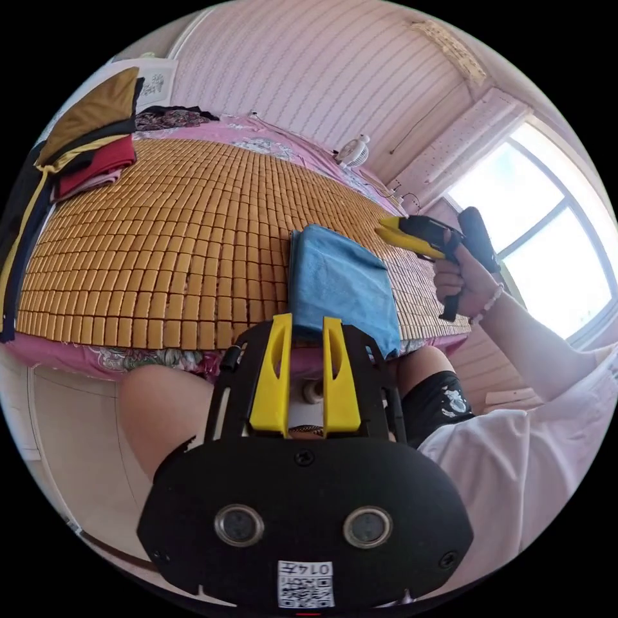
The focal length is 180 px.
closer to camera: point (x=217, y=264) or point (x=399, y=211)? -> Point (x=217, y=264).
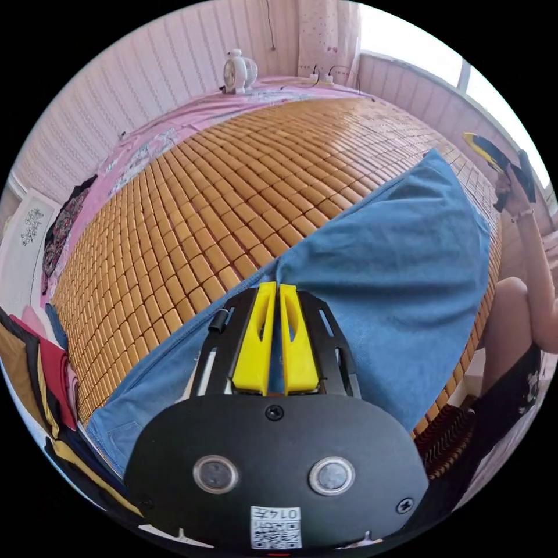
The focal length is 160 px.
closer to camera: point (x=264, y=150) or point (x=321, y=184)? -> Point (x=321, y=184).
